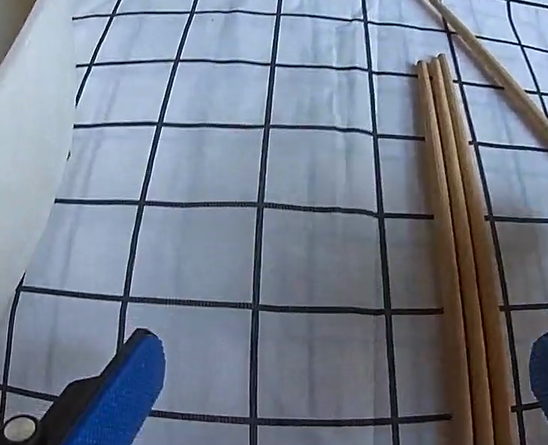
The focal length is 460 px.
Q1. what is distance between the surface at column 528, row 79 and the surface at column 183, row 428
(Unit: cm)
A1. approximately 23.1 cm

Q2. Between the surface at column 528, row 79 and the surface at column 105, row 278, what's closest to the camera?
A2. the surface at column 105, row 278

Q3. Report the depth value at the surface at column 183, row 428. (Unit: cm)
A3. approximately 13.7 cm

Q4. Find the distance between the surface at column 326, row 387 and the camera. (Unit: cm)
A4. approximately 14.3 cm

